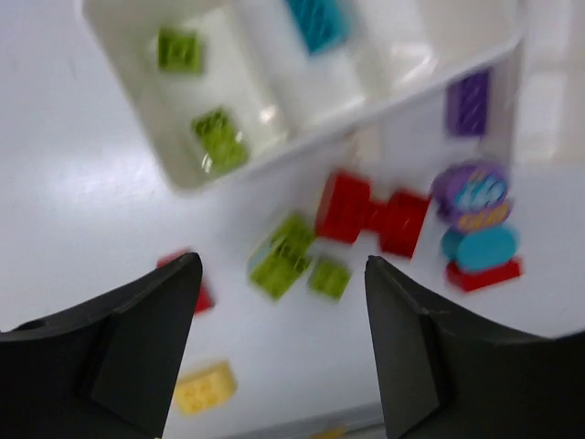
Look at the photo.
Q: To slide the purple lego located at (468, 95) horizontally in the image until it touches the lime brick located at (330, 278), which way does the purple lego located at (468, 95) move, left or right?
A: left
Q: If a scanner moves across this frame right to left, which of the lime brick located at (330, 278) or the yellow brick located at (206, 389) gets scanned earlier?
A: the lime brick
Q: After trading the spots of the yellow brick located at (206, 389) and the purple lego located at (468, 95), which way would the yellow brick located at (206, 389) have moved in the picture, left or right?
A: right
